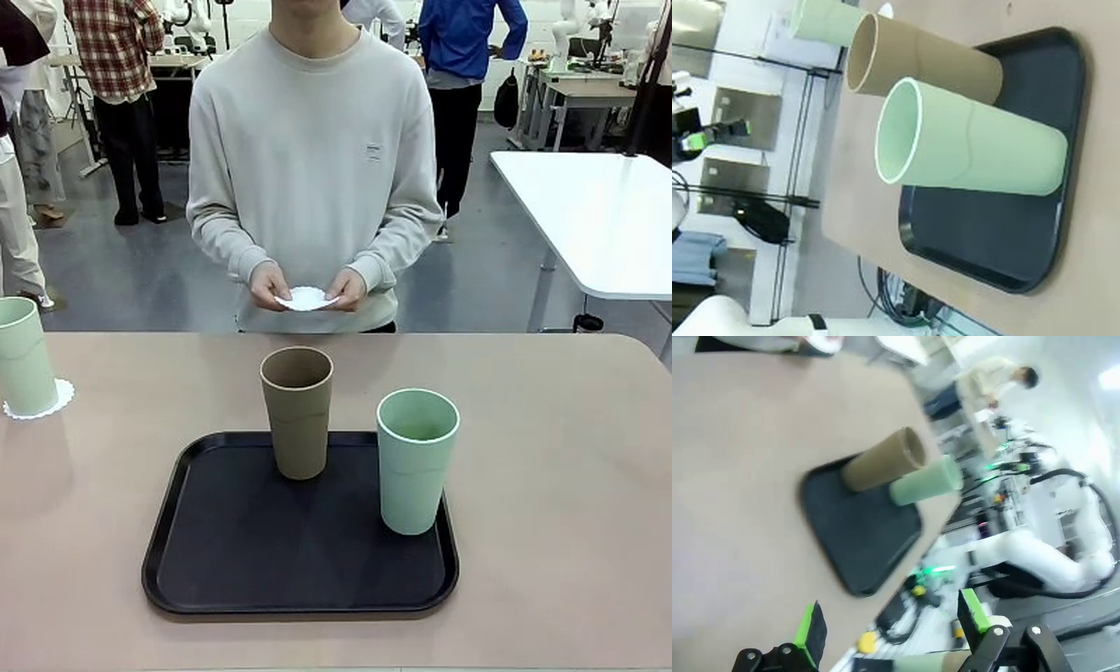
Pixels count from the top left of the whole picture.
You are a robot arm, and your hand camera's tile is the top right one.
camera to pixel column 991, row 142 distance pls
about 0.46 metres

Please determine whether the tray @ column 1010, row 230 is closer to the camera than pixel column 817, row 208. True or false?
true

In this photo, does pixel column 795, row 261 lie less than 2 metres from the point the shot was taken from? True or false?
false

